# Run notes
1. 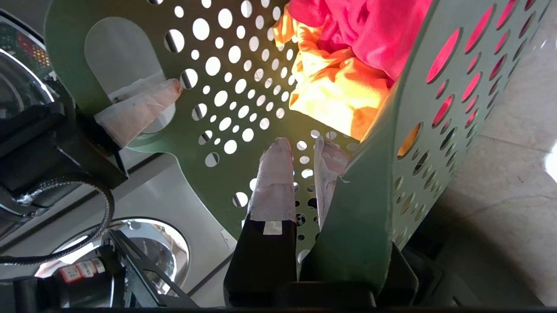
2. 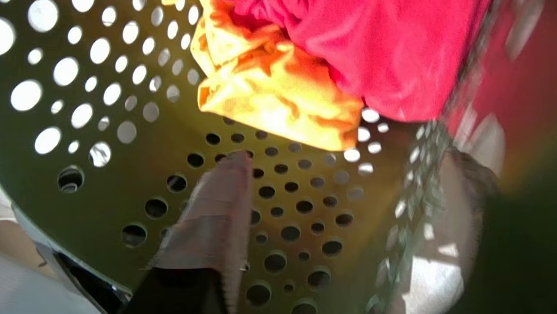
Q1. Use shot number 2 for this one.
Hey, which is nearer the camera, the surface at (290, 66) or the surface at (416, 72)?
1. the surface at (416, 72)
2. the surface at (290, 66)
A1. 1

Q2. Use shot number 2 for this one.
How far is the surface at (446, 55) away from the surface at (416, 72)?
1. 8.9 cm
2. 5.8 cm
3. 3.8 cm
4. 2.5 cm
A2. 4

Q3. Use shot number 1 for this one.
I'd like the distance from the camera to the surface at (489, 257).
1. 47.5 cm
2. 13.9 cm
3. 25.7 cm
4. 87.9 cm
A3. 1

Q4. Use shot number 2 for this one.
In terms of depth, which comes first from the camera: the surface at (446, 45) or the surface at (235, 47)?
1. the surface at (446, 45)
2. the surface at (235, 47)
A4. 1

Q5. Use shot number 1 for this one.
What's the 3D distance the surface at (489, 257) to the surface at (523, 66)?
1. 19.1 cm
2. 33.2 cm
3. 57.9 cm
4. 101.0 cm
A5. 2

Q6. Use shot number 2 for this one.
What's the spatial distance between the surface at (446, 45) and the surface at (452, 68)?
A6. 1.7 cm

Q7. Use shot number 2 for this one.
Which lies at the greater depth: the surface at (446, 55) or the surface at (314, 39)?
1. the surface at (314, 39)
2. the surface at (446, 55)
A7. 1

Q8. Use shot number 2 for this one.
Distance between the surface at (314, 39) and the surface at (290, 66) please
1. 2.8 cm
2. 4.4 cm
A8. 2

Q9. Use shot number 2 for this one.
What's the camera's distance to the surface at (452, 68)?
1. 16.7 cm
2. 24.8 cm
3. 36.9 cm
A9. 2

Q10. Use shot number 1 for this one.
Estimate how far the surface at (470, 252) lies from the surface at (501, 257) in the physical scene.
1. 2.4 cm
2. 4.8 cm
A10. 2

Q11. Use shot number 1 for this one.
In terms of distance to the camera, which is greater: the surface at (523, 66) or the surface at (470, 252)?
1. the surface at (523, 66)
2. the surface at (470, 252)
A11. 2

